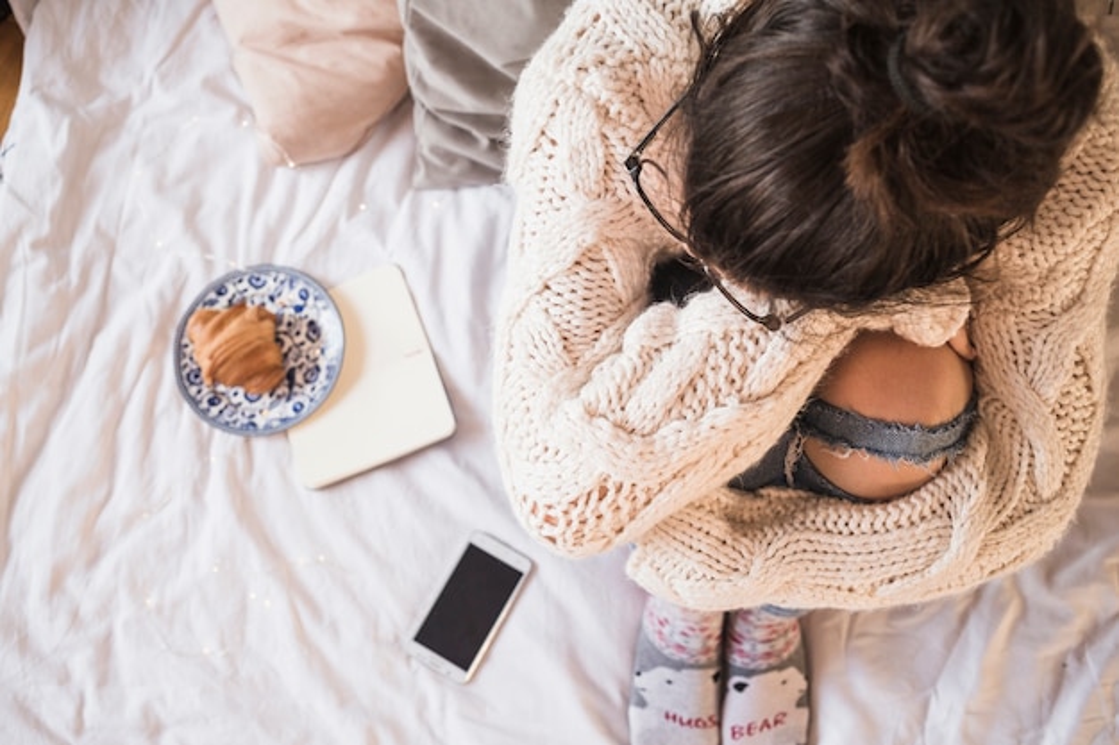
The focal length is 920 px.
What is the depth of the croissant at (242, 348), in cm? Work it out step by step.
Opposite edges: (191, 348), (281, 349)
Real size across the line of sight ≈ 9.2 cm
Size in the image = √((281 − 191)² + (349 − 348)²) = 90 px
Distance = focal length × real size ÷ size in the image = 920 × 9.2 ÷ 90 = 94.0 cm
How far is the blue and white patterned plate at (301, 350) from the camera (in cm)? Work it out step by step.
Opposite edges: (173, 349), (344, 349)
Real size across the line of sight ≈ 18.1 cm
Size in the image = 344 − 173 = 171 px
Distance = focal length × real size ÷ size in the image = 920 × 18.1 ÷ 171 = 97.4 cm
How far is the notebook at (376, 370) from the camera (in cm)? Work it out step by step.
Opposite edges: (331, 289), (395, 461)
Real size across the line of sight ≈ 19.2 cm
Size in the image = √((395 − 331)² + (461 − 289)²) = 184 px
Distance = focal length × real size ÷ size in the image = 920 × 19.2 ÷ 184 = 96.0 cm
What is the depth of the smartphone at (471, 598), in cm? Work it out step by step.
Opposite edges: (504, 542), (433, 669)
Real size across the line of sight ≈ 14.4 cm
Size in the image = √((504 − 433)² + (669 − 542)²) = 145 px
Distance = focal length × real size ÷ size in the image = 920 × 14.4 ÷ 145 = 91.4 cm
